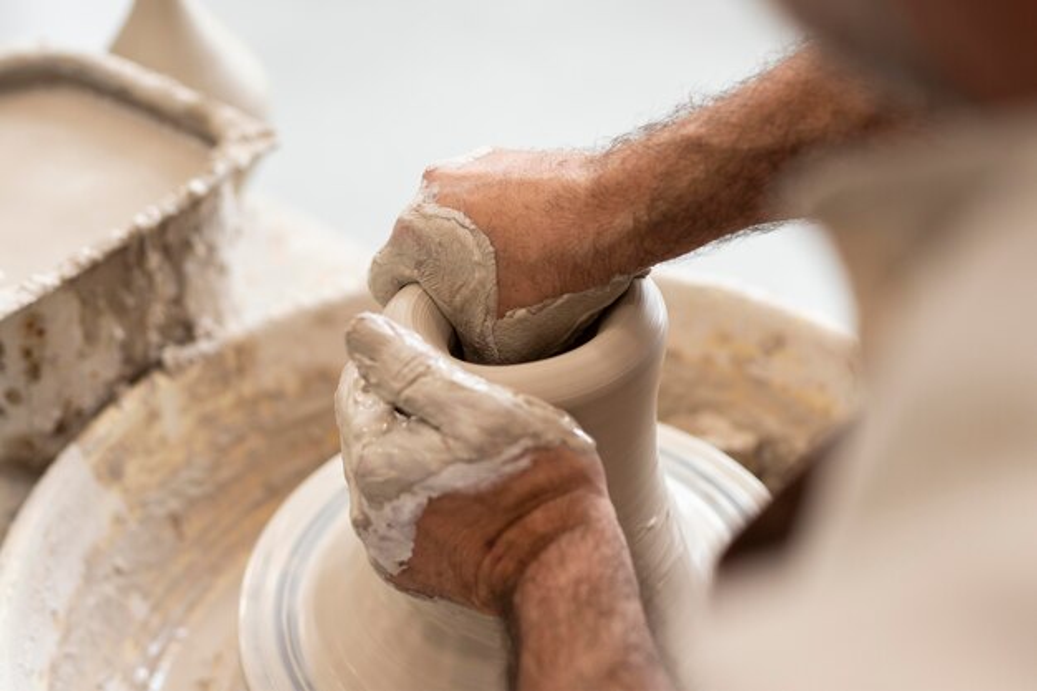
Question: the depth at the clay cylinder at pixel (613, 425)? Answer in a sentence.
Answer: Seen from the camera, the clay cylinder at pixel (613, 425) lies at a depth of 78.2 centimeters.

